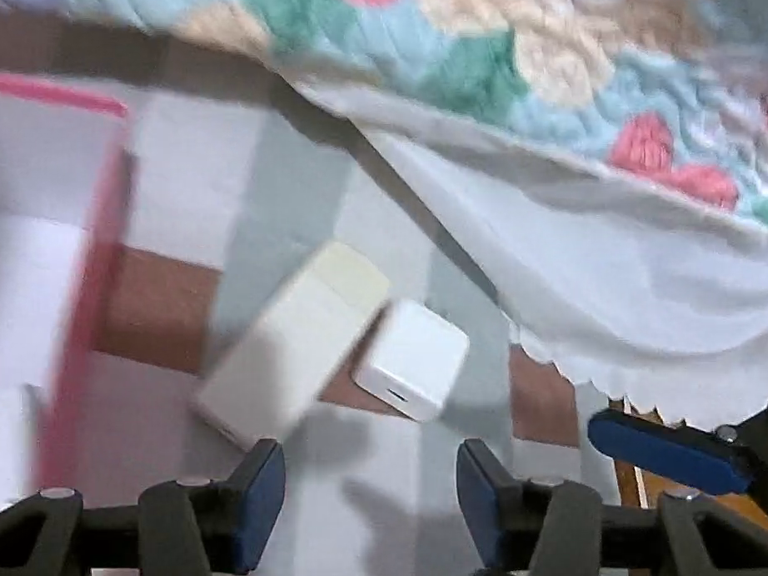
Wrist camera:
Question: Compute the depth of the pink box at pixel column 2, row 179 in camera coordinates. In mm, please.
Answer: 292mm

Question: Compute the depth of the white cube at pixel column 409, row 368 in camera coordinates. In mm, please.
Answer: 343mm

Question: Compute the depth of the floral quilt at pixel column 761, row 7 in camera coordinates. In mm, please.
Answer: 231mm

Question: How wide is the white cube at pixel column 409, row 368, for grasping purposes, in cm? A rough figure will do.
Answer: 5cm

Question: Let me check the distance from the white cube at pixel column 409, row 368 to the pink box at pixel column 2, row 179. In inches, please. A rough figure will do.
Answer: 10in

